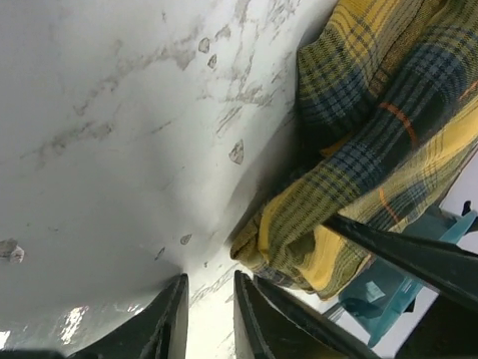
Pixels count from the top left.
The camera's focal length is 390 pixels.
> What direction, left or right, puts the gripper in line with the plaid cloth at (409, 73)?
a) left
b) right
b
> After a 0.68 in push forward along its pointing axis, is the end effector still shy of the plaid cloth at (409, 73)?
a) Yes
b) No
a
